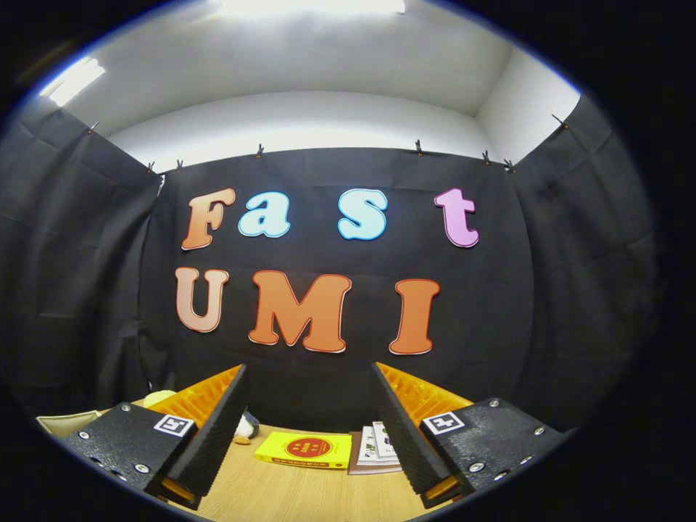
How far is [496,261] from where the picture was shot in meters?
0.83

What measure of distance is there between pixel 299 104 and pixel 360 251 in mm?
1358

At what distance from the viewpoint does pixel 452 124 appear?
1.32 m

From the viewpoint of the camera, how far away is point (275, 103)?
4.324 feet

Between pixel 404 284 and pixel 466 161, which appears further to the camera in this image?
pixel 466 161

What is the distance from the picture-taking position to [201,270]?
894 millimetres

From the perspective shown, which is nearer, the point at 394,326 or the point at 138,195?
the point at 394,326

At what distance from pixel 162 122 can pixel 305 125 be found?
151.0cm

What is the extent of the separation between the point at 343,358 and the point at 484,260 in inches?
26.82

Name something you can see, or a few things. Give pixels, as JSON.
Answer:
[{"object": "booklets", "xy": [378, 451]}, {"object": "yellow book", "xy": [304, 449]}, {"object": "wooden table", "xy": [288, 493]}]

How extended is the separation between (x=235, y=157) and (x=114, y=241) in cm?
82.9

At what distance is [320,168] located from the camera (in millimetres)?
978

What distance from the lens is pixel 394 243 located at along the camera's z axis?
2.842 ft

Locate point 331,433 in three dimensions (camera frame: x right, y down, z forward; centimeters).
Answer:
(-2.6, 74.2, 67.2)

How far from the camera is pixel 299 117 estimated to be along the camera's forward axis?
4.150 feet

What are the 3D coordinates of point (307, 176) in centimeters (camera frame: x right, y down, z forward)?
(-16.4, -42.5, 97.1)

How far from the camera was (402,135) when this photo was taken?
1.24 metres
